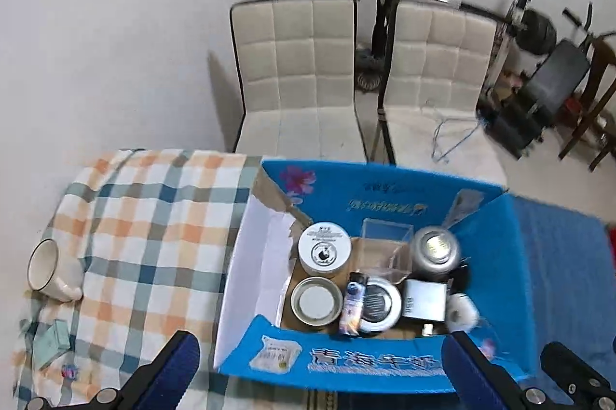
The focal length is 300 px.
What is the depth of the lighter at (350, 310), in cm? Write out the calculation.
Real size ≈ 8.0 cm
Edge pixels: (347, 335), (357, 272)
Size in the image = √((357 − 347)² + (335 − 272)²) = 64 px
Depth = focal length × real size / size in the image = 300 × 8.0 / 64 = 37.5 cm
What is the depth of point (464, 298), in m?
0.348
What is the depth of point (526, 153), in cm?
148.1
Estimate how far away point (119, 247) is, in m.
0.419
